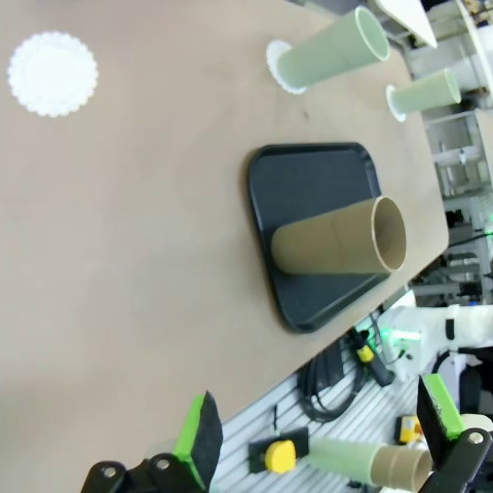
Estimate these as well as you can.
Would you mind estimating how wide the tan cup at column 358, row 238 is?
Options: 10.6 cm | 15.4 cm | 7.3 cm | 22.5 cm
7.3 cm
how big is the tan cup at column 358, row 238 lengthwise
Options: 35.4 cm | 16.7 cm
16.7 cm
